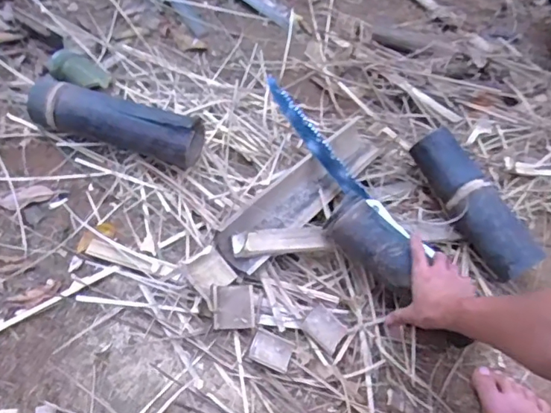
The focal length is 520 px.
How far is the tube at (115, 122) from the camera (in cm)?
92.4
